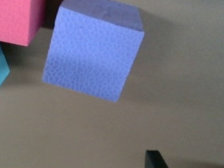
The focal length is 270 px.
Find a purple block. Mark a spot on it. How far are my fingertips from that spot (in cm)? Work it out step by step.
Where the fingertips would meet: at (66, 163), depth ≈ 16.4 cm
Purple block: at (94, 45), depth ≈ 18.5 cm
Forward = object depth - fingertip depth = 18.5 - 16.4 = 2.1 cm
Right of the fingertips ≈ 1.8 cm
Down from the fingertips ≈ -7.4 cm
Distance = sqrt(forward^2 + right^2 + down^2) = sqrt(2.1^2 + 1.8^2 + (-7.4)^2) = 7.9 cm
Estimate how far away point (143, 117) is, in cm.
28.2
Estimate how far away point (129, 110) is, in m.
0.279
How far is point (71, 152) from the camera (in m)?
0.313
